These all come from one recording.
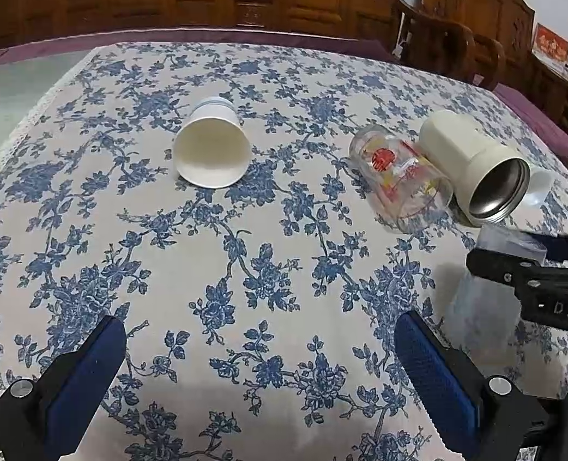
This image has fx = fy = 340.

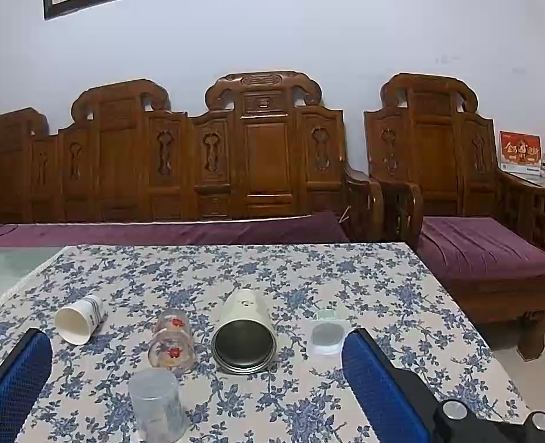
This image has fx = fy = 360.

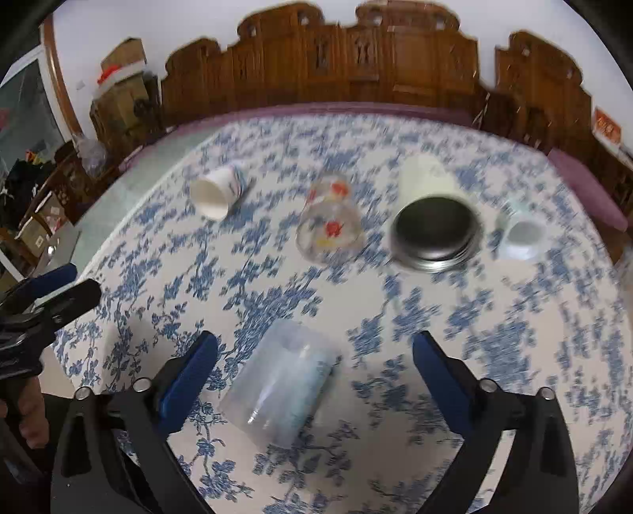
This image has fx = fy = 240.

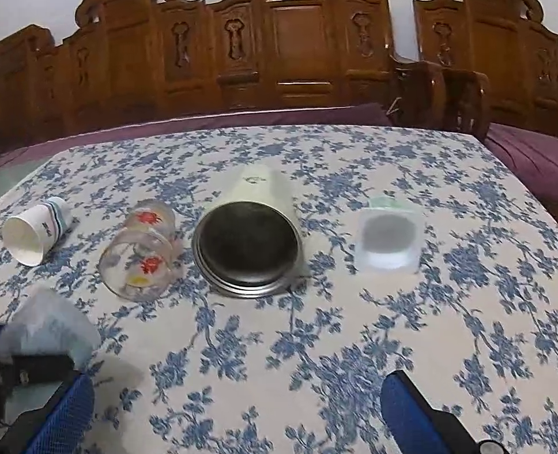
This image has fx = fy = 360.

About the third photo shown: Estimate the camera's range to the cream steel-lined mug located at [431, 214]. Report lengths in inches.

8.9

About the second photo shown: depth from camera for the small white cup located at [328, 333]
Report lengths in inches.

20.4

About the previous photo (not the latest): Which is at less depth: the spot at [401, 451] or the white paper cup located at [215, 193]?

spot at [401, 451]

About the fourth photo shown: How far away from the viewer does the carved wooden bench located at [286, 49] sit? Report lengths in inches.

49.4

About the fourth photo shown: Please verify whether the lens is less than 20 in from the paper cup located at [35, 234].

Yes.

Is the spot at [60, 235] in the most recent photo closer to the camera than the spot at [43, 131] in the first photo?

No.

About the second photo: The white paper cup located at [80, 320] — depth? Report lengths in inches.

20.3

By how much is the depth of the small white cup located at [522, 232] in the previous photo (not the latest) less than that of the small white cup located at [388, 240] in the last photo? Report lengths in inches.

4.4

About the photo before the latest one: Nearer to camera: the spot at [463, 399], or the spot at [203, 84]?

spot at [463, 399]

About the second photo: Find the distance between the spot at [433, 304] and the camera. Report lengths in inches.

25.9

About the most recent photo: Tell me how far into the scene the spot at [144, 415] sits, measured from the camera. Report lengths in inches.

8.2

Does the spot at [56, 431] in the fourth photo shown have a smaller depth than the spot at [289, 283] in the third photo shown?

Yes.

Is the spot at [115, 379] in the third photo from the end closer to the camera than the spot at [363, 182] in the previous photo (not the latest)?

No.

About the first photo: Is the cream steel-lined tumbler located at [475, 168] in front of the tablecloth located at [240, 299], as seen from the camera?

No.

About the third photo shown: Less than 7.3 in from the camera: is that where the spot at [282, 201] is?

No.

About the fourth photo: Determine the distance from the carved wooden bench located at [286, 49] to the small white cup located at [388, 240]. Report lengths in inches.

46.1

